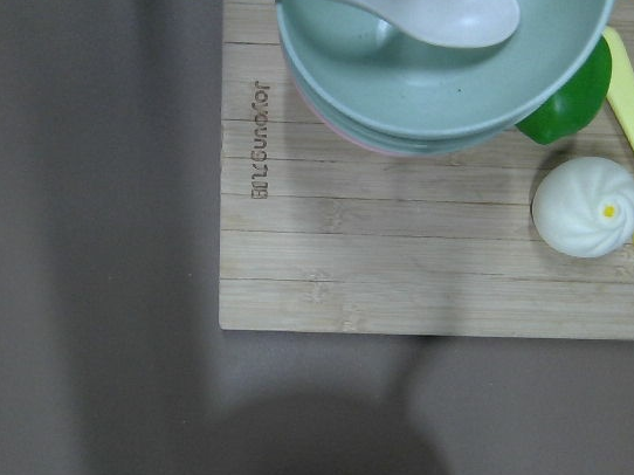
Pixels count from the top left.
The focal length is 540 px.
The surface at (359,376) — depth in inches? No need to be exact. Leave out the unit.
14
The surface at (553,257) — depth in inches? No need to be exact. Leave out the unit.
14
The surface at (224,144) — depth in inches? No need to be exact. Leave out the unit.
13
